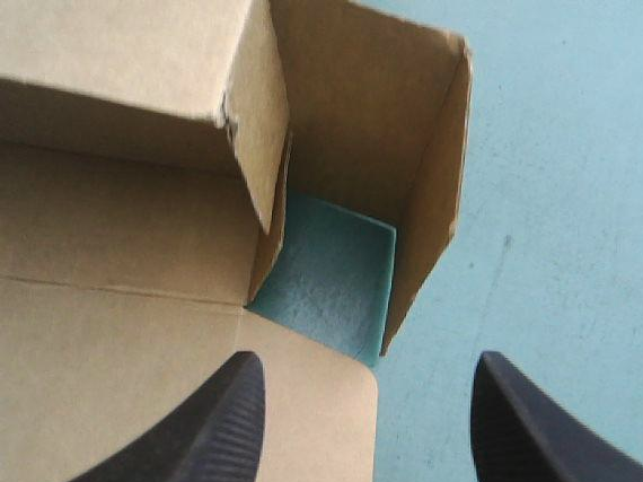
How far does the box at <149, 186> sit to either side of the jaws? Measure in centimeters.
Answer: 15.5 centimeters to the left.
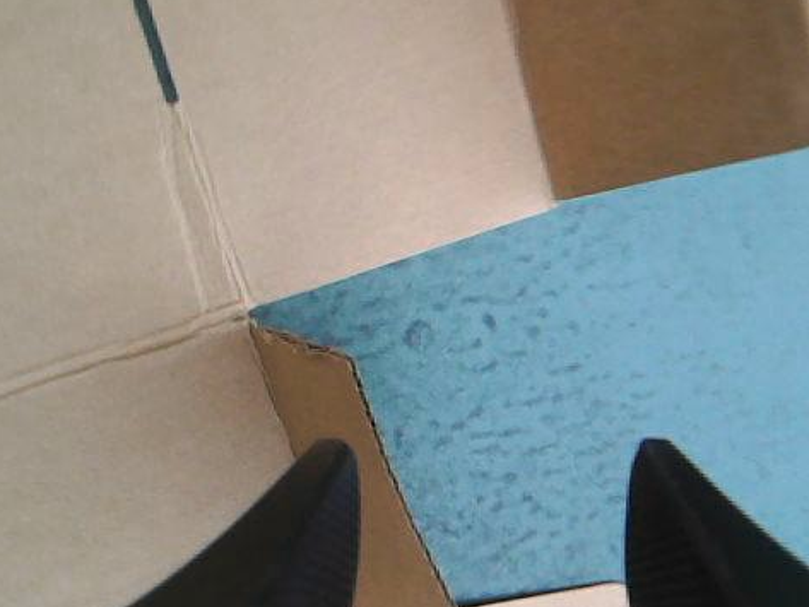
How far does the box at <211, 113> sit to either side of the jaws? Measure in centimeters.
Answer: 7.6 centimeters to the left.
